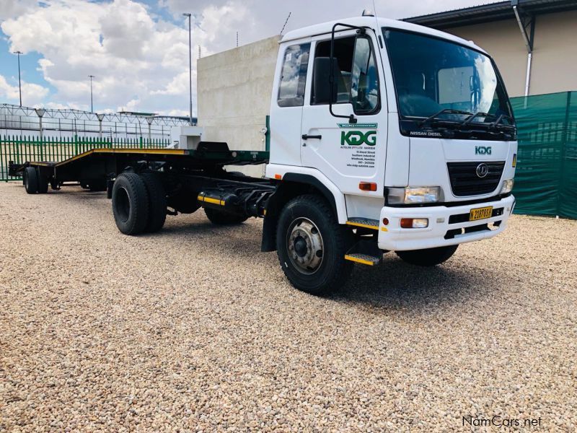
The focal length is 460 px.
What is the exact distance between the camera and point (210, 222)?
8930 millimetres

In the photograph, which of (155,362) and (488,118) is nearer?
(155,362)

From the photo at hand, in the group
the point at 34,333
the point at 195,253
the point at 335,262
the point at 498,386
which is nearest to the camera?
the point at 498,386

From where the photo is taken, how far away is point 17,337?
3561 mm

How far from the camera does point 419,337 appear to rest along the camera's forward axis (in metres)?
3.76

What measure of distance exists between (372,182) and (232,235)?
13.6ft

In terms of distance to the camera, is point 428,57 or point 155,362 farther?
point 428,57

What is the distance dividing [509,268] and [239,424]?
4.65m

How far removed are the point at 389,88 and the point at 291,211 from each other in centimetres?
158

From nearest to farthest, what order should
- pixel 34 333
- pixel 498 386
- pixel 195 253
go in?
pixel 498 386, pixel 34 333, pixel 195 253

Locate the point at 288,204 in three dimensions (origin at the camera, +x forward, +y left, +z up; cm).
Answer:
(484, 0, 13)

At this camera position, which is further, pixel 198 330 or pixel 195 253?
pixel 195 253

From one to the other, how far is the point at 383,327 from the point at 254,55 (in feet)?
53.8

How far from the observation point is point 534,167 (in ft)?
32.5

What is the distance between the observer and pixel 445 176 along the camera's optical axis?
3977 mm

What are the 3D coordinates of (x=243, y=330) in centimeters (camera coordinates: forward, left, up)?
(379, 37, -95)

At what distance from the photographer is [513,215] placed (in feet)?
33.7

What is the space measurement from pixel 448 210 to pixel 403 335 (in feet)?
3.72

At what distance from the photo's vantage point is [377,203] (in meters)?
4.09

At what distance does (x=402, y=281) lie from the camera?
5293 mm

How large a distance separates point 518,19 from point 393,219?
11756 millimetres

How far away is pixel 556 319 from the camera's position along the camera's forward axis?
4.21 m

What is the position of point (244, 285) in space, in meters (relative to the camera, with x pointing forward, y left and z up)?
(5.01, 0.49, -0.75)
